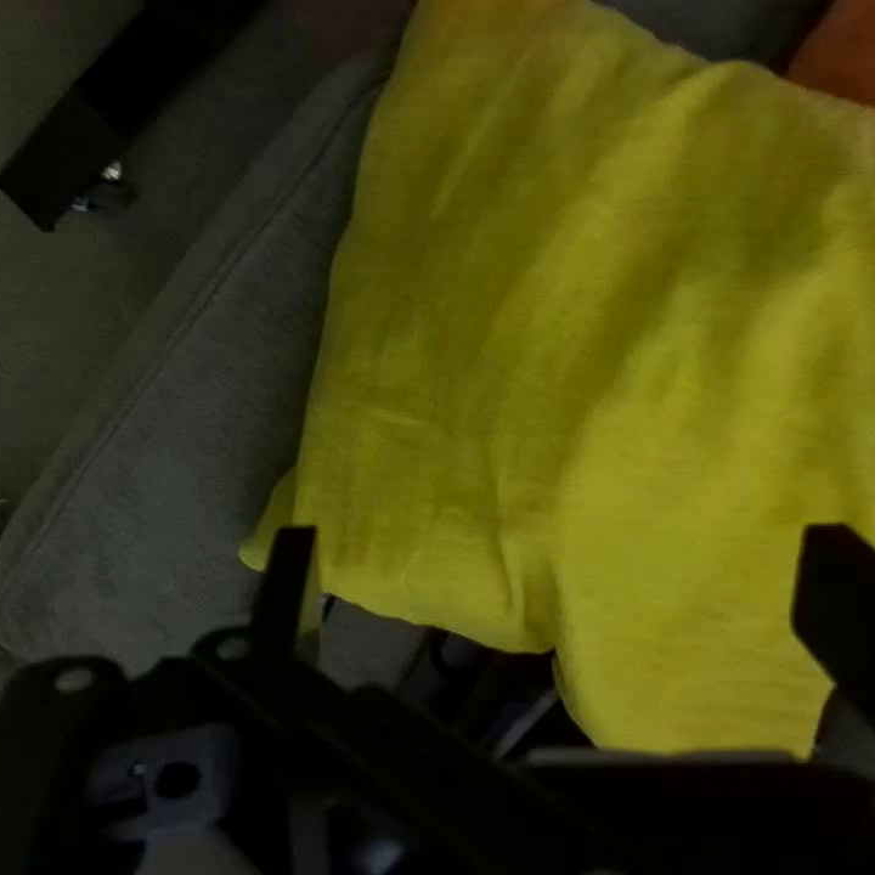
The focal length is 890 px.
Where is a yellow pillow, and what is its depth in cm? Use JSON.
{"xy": [722, 305], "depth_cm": 42.9}
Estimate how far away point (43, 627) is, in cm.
71.7
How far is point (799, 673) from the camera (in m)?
0.51
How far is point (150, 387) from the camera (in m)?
0.65
